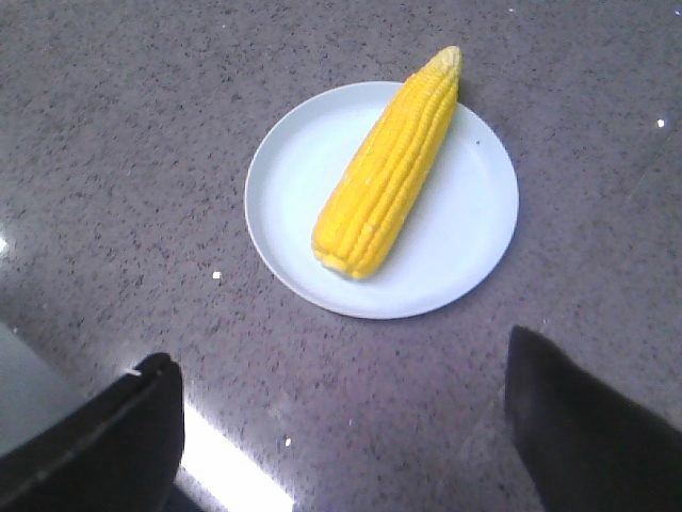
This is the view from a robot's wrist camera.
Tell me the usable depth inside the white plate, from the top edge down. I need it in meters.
approx. 0.018 meters
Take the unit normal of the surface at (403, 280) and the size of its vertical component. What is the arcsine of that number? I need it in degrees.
approx. 78°
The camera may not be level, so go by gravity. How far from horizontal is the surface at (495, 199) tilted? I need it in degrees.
approx. 39°
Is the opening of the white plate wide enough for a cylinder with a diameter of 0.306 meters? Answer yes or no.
no
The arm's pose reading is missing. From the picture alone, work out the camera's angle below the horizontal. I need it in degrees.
approx. 68°
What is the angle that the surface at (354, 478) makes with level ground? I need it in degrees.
approx. 0°
